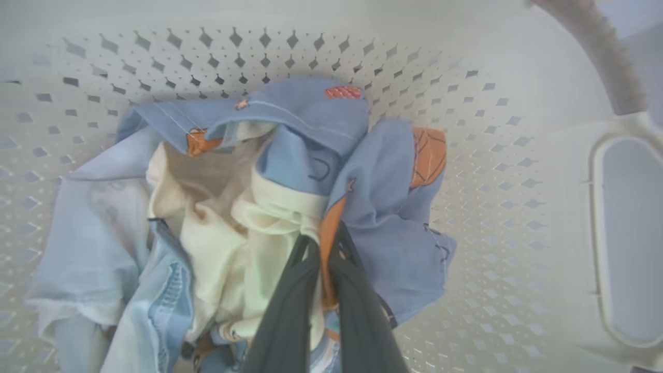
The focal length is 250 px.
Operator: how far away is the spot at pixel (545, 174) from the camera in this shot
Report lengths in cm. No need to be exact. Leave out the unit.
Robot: 12
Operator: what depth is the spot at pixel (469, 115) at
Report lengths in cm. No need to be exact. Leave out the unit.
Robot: 14
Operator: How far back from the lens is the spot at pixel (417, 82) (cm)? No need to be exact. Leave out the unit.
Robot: 14
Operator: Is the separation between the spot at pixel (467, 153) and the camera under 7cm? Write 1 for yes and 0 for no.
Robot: 0
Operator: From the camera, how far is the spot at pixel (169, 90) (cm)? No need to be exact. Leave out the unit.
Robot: 12
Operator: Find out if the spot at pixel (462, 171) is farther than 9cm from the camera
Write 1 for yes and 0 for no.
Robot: 1
